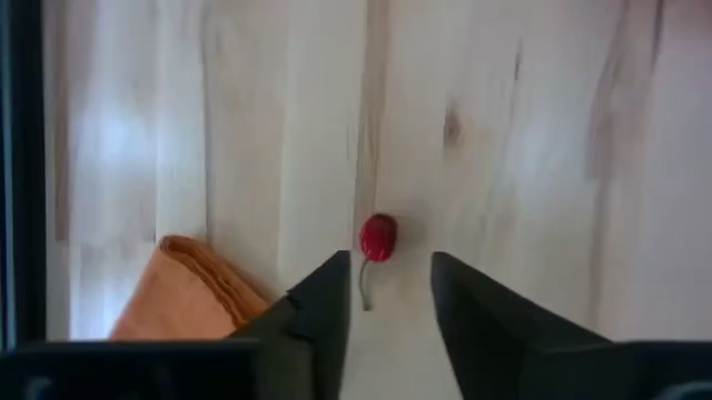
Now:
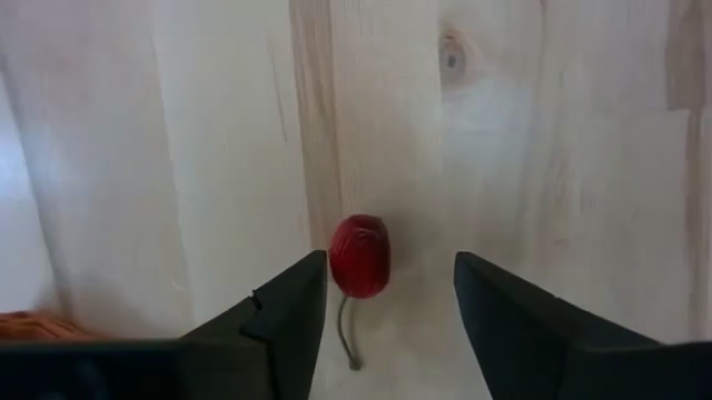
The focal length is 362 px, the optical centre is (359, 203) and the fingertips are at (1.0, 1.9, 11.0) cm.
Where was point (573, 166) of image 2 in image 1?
[520, 201]
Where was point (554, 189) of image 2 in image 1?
[506, 214]
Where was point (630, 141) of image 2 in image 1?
[559, 193]
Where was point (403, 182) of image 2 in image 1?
[412, 196]
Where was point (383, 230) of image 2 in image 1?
[394, 224]
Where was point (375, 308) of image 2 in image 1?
[385, 270]
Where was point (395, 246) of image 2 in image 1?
[401, 233]
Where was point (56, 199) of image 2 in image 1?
[216, 176]
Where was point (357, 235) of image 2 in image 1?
[378, 226]
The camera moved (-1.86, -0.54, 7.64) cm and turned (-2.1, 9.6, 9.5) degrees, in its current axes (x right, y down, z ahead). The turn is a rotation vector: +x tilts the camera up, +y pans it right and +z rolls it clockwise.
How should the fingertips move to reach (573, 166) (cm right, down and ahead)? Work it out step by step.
Match in image 1: (520, 201)
Lens distortion: small
Corrected for the turn = (520, 201) rotated by (2.1, -9.6, -9.5) degrees = (449, 168)
Shift in x = 449 − 573 = -124 px
Pixels from centre = 449 − 359 = 90 px
Depth = (focal length × move right − pixels from centre × move ahead) ÷ shift = (362 × (-1.86) − 90 × 7.64) ÷ (-124) = (-673.32 − 687.6) ÷ (-124) = -1360.92 ÷ (-124) = 11.0 cm
Right of the camera = (x − centre x) × depth ÷ focal length = (573 − 359) × 11.0 ÷ 362 = 6.5 cm
Down from the camera = (y − centre y) × depth ÷ focal length = (166 − 203) × 11.0 ÷ 362 = -1.1 cm
From the fingertips = (right, down, depth) − fingertips = (6.5, -1.1, 11.0) − (1.0, 1.9, 11.0) = (5.5, -3.0, 0.0) cm
Between the fingers? no
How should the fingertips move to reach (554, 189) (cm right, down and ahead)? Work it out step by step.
Match in image 1: (506, 214)
Lens distortion: small
Corrected for the turn = (506, 214) rotated by (2.1, -9.6, -9.5) degrees = (438, 182)
Shift in x = 438 − 554 = -116 px
Pixels from centre = 438 − 359 = 79 px
Depth = (focal length × move right − pixels from centre × move ahead) ÷ shift = (362 × (-1.86) − 79 × 7.64) ÷ (-116) = (-673.32 − 603.56) ÷ (-116) = -1276.88 ÷ (-116) = 11.0 cm
Right of the camera = (x − centre x) × depth ÷ focal length = (554 − 359) × 11.0 ÷ 362 = 5.9 cm
Down from the camera = (y − centre y) × depth ÷ focal length = (189 − 203) × 11.0 ÷ 362 = -0.4 cm
From the fingertips = (right, down, depth) − fingertips = (5.9, -0.4, 11.0) − (1.0, 1.9, 11.0) = (4.9, -2.3, 0.0) cm
Between the fingers? no
